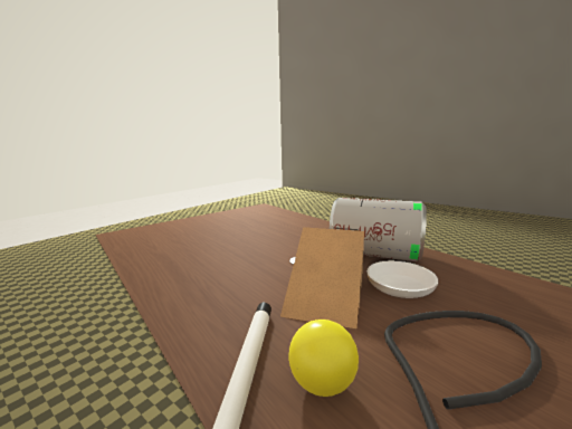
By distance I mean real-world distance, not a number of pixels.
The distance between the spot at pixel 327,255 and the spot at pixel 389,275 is 8 centimetres.
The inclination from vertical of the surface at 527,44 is 0 degrees.
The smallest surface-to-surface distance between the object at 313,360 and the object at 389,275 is 10 centimetres.
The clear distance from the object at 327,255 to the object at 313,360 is 5 centimetres.
